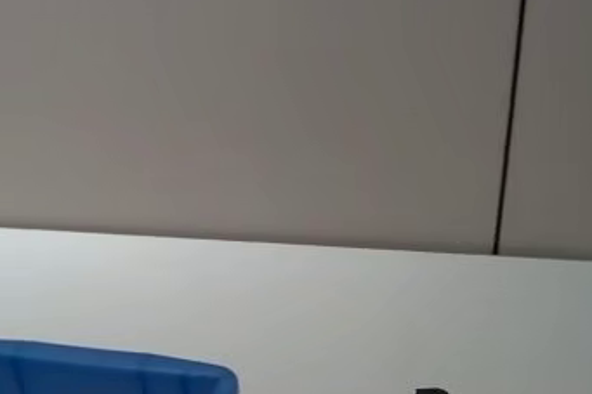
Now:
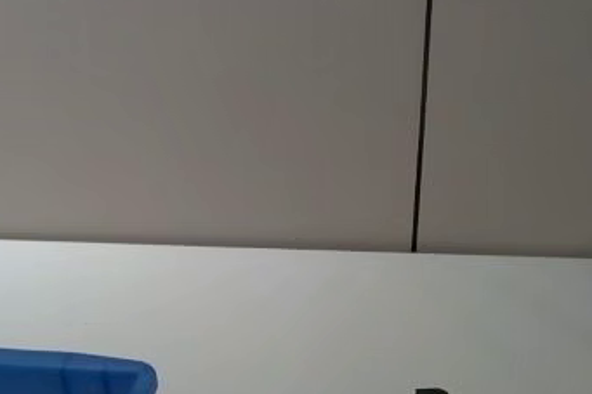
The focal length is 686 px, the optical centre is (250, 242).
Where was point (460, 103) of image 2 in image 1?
[553, 98]
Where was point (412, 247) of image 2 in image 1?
[493, 249]
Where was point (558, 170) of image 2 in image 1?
out of view
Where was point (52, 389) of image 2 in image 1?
[130, 391]
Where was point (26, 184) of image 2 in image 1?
[98, 179]
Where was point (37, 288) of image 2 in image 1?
[108, 285]
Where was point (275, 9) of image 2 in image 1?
[357, 0]
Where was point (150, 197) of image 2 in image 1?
[221, 193]
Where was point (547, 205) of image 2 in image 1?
out of view
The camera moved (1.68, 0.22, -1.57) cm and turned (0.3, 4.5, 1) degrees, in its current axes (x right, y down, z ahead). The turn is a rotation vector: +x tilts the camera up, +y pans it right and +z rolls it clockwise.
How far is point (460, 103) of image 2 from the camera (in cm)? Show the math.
Match in image 1: (553, 98)
Lens distortion: small
Without the rotation = (553, 98) rotated by (-0.3, -4.5, -1) degrees = (488, 101)
Disparity in x = 488 - 460 = 28 px
Pixels from centre = 488 - 250 = 238 px
Depth = (focal length * move right - pixels from centre * move ahead) / disparity = (686 * 1.68 - 238 * (-1.57)) / 28 = (1152.48 - (-373.66)) / 28 = 1526.14 / 28 = 54.5 cm
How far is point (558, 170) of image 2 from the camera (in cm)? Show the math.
Match in image 1: out of view, so can't triangulate
Depth by eye ≈ 54.6 cm
